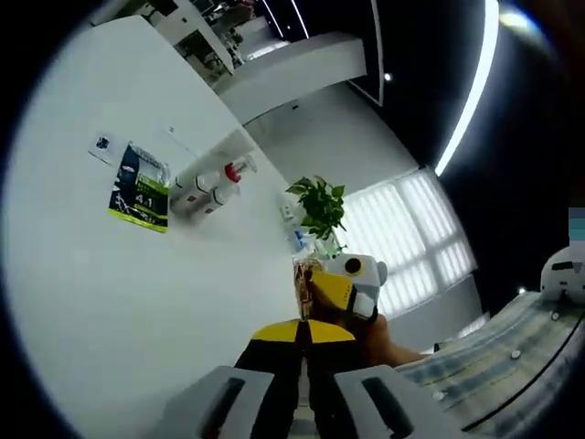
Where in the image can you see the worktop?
(110,302)

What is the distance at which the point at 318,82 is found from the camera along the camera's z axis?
7.455ft

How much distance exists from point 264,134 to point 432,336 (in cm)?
407.6

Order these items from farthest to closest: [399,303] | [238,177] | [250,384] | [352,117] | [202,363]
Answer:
[352,117] → [399,303] → [238,177] → [202,363] → [250,384]

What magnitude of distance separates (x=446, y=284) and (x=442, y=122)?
2106 millimetres

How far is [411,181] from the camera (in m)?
2.302

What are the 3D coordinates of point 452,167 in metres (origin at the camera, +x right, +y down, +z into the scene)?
(2.100, -0.864, 1.943)

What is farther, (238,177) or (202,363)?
(238,177)

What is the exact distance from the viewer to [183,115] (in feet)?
1.355

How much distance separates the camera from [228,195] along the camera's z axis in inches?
13.10

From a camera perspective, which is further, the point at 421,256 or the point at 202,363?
the point at 421,256

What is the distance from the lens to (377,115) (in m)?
2.691

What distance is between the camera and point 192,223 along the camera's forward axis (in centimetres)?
34.4

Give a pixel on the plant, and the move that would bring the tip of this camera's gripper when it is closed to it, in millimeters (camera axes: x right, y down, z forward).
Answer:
[320, 206], offset (107, -179, 900)

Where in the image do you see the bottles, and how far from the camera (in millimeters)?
(208, 187), 294 millimeters

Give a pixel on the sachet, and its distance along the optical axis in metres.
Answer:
(140, 187), 0.229 metres

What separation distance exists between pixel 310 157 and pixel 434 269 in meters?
2.359

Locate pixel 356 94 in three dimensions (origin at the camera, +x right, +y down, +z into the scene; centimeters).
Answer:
(106.2, -261.0, 292.8)

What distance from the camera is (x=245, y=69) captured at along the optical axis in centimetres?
201.3

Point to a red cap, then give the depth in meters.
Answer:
[234, 173], 0.324 meters

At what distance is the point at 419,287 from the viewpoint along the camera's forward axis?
196.2 cm

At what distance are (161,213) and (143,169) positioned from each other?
0.299ft
